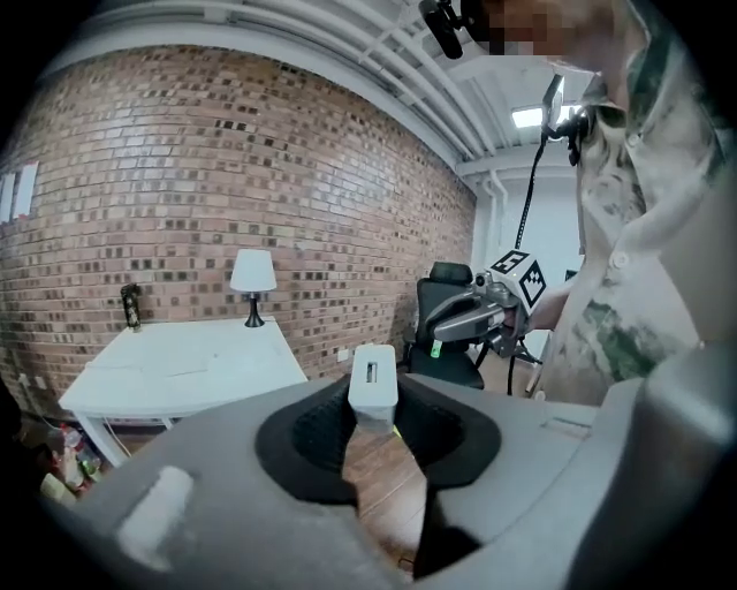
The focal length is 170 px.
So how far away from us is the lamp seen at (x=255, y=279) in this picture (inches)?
25.1 in or so.
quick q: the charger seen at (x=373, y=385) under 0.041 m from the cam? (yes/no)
No.
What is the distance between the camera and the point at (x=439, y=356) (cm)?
The depth is 120.8 cm.
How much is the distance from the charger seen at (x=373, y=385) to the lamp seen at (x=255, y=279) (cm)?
The distance is about 73.3 cm.
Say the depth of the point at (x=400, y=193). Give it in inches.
52.5 in, roughly.
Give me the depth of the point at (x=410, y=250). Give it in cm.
154.2 cm or so.
